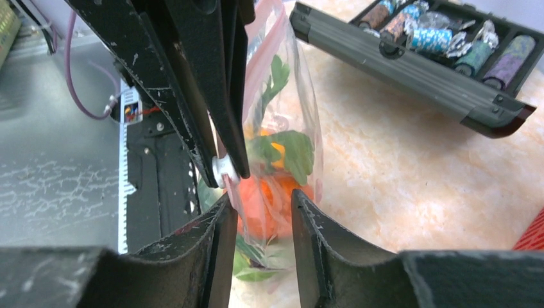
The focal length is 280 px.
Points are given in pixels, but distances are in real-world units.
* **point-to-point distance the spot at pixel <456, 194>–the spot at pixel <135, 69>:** 0.485 m.
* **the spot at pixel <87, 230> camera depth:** 0.436 m.
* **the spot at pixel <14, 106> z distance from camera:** 0.590 m.
